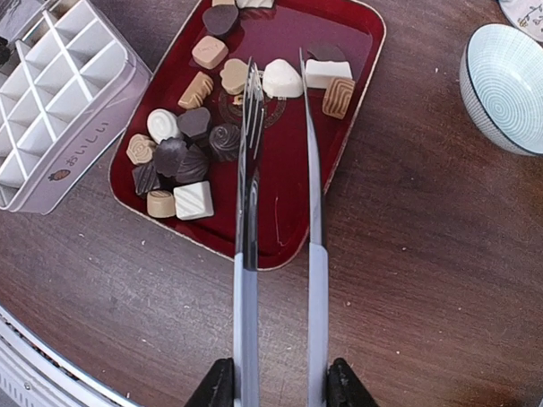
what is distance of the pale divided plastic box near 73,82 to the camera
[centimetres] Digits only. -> 20.0
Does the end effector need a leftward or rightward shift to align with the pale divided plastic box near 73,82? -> left
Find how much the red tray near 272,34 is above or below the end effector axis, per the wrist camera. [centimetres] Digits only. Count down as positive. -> -13.3
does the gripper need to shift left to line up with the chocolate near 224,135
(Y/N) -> Y
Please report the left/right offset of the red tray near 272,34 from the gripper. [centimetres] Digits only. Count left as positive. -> +0.5
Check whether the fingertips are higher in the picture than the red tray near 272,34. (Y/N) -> N
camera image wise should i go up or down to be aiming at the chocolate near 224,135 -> up
